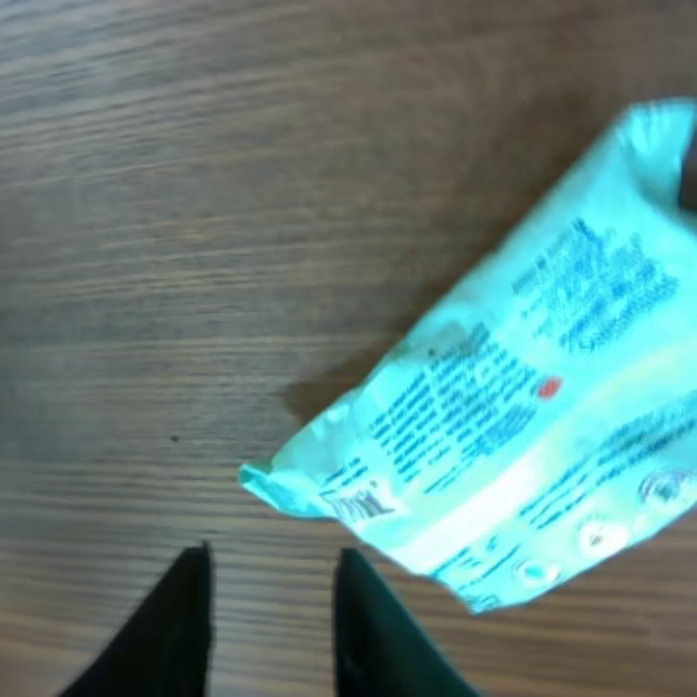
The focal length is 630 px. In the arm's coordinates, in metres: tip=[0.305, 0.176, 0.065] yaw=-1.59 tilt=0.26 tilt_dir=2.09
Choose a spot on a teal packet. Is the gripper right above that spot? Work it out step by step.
Teal packet: pixel (637, 359)
Spot straight below the gripper: (343, 326)
Offset right in the image ≈ 0.059 m
Offset up in the image ≈ 0.015 m (measured in the arm's xy plane; from this camera angle, the point appears below the landing spot)
Image right, in the arm's axes = (cos(yaw), sin(yaw)) = (cos(-1.59), sin(-1.59)) = (-0.019, -1.000)
Image up, in the arm's axes = (-sin(yaw), cos(yaw)) = (1.000, -0.019)
Move = offset right * image right + offset up * image up = 0.059 * (-0.019, -1.000) + 0.015 * (1.000, -0.019) = (0.014, -0.059) m
Goal = tip + move = (0.305, 0.176) + (0.014, -0.059) = (0.319, 0.117) m
Length of the move = sqrt(0.014^2 + (-0.059)^2) = 0.061 m
Lined up (within 0.02 m)? 0.061 >= 0.02, so no
